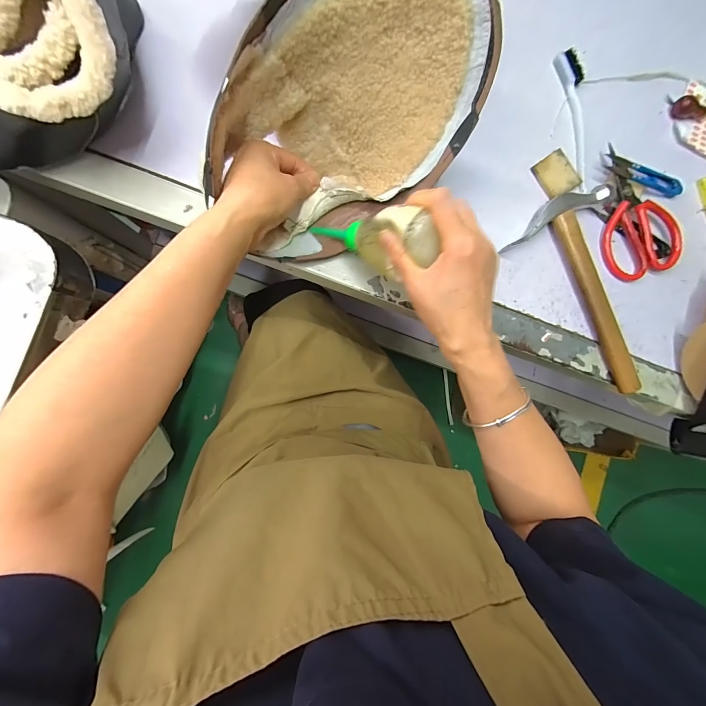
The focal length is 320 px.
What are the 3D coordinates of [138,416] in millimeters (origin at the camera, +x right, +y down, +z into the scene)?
(-134, 39, 201)

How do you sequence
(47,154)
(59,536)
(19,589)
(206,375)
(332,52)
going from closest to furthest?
(19,589) < (59,536) < (332,52) < (47,154) < (206,375)

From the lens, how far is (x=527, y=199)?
0.376 meters

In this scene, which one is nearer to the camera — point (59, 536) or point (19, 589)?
point (19, 589)

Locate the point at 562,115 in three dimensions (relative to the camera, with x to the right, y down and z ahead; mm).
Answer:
(252, -285, 387)

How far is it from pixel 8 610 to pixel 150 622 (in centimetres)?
5.9

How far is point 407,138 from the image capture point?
295 mm

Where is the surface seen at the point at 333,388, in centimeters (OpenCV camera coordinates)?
(-2.9, 5.5, 49.5)

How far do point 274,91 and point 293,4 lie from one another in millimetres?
55

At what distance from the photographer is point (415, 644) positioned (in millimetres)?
149

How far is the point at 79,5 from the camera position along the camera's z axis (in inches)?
9.19

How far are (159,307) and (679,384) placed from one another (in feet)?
1.816

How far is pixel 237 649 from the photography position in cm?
14.7

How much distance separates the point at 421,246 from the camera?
0.839ft

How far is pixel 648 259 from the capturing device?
0.381 meters

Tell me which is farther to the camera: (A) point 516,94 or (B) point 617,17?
(B) point 617,17

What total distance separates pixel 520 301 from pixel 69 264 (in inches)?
19.12

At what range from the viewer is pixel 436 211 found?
9.52 inches

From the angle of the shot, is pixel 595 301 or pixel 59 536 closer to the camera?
pixel 59 536

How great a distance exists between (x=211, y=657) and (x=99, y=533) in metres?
0.097

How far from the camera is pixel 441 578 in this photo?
181mm

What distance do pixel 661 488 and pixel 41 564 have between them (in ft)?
5.726

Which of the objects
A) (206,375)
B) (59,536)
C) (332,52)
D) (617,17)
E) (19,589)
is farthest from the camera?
(206,375)
